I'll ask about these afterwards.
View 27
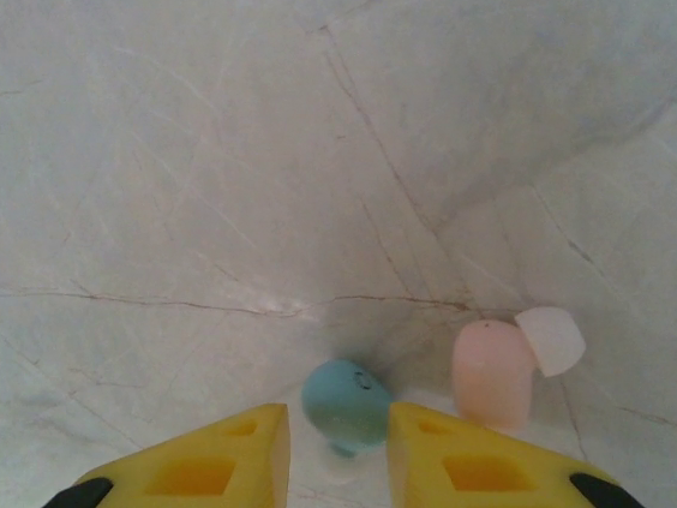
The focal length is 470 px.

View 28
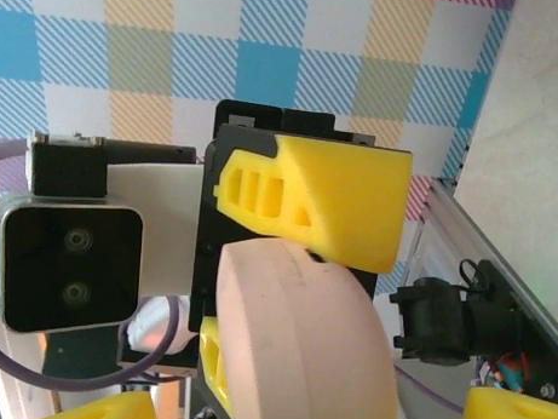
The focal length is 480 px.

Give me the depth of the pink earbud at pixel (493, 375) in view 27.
8.5 centimetres, roughly.
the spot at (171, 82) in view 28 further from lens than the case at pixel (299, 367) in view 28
yes
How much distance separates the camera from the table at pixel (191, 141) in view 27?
It's roughly 10.0 centimetres from the lens.
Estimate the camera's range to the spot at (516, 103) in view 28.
Looks like 57.0 centimetres.
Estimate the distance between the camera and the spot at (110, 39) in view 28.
Depth: 65.1 centimetres.
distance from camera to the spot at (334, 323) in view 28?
8.5 centimetres from the camera.
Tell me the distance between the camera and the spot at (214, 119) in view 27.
The spot at (214, 119) in view 27 sits about 9.6 centimetres away.
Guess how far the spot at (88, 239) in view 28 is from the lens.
I'd estimate 15.3 centimetres.
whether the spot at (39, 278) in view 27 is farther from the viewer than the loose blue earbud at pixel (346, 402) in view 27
yes
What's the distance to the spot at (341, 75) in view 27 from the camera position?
Its depth is about 8.6 centimetres.
